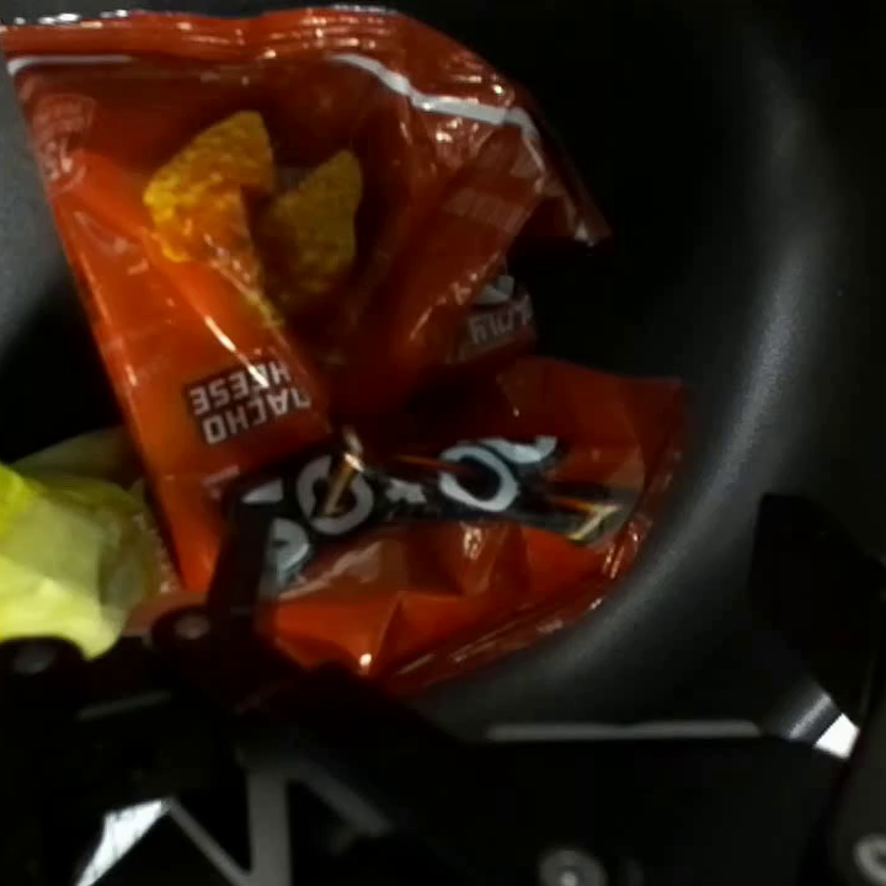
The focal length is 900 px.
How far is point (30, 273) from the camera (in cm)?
19.7
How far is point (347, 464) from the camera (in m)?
0.163
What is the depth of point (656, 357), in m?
0.241
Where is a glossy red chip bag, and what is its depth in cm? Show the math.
Pixel: (303, 176)
Edges: (88, 313), (543, 147)
Span in the image = √((543 - 88)² + (313 - 147)²) = 484 px
True span ≈ 8.9 cm
Depth = focal length · true span / span in the image = 900 · 8.9 / 484 = 16.5 cm
